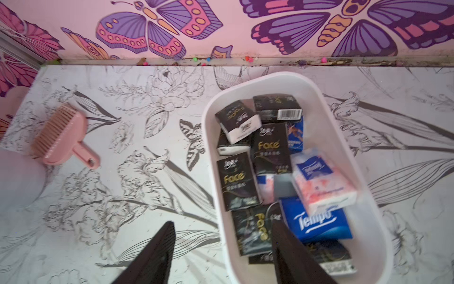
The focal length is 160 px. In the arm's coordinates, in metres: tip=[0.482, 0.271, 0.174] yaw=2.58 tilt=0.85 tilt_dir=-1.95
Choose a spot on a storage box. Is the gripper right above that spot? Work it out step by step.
Storage box: at (368, 229)
Spot straight below the gripper: (242, 216)
Error right in the picture ~ 0.132 m
Error up in the picture ~ -0.008 m
Picture right, in the arm's axes = (cos(yaw), sin(yaw)) = (cos(2.58), sin(2.58)) = (-0.846, 0.533)
Picture up, in the arm's axes = (-sin(yaw), cos(yaw)) = (-0.533, -0.846)
Move = error right * picture right + error up * picture up = 0.132 * (-0.846, 0.533) + (-0.008) * (-0.533, -0.846) = (-0.107, 0.077) m
New position = tip + move = (0.482, 0.271) + (-0.107, 0.077) = (0.375, 0.348) m
Length of the move = sqrt((-0.107)**2 + 0.077**2) = 0.132 m
Lined up (within 0.02 m)? 0.132 >= 0.02, so no
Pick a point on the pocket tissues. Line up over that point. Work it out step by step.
Pocket tissues: at (270, 147)
Spot straight below the gripper: (242, 216)
Error right in the picture ~ 0.041 m
Error up in the picture ~ 0.079 m
Picture right, in the arm's axes = (cos(yaw), sin(yaw)) = (cos(2.58), sin(2.58)) = (-0.846, 0.533)
Picture up, in the arm's axes = (-sin(yaw), cos(yaw)) = (-0.533, -0.846)
Move = error right * picture right + error up * picture up = 0.041 * (-0.846, 0.533) + 0.079 * (-0.533, -0.846) = (-0.077, -0.045) m
New position = tip + move = (0.482, 0.271) + (-0.077, -0.045) = (0.405, 0.226) m
Length of the move = sqrt((-0.077)**2 + (-0.045)**2) = 0.089 m
Lined up before moving (within 0.02 m)? 0.089 >= 0.02, so no
